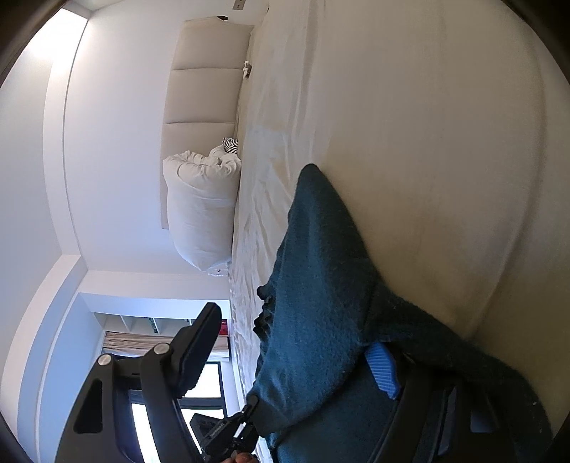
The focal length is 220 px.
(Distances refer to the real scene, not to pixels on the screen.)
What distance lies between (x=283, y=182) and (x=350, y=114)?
18.6 cm

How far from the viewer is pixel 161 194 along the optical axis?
6.145 feet

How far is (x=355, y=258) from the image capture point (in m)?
0.128

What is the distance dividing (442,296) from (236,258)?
99.9 cm

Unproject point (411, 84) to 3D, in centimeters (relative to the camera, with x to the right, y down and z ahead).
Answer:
(6.7, -8.5, 7.7)

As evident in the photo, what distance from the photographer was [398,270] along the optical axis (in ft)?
0.333

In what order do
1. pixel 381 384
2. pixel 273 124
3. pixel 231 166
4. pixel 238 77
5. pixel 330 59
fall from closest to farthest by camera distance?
pixel 381 384
pixel 330 59
pixel 273 124
pixel 231 166
pixel 238 77

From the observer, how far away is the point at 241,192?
984 mm

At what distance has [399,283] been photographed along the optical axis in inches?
3.95

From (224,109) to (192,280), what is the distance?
6.100 feet

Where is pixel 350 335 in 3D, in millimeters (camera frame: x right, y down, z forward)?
(37, 50, 110)

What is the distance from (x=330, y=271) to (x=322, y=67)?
0.211m

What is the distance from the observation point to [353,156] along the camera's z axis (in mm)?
140

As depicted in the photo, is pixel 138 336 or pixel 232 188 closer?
pixel 232 188

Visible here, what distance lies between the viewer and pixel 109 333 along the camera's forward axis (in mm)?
2158

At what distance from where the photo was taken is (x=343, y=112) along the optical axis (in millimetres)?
147

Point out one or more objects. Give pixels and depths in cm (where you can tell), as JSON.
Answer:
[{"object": "whole white pillow", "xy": [203, 207], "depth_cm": 113.6}, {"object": "sweater", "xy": [321, 303]}]

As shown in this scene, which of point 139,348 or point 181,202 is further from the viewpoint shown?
point 139,348
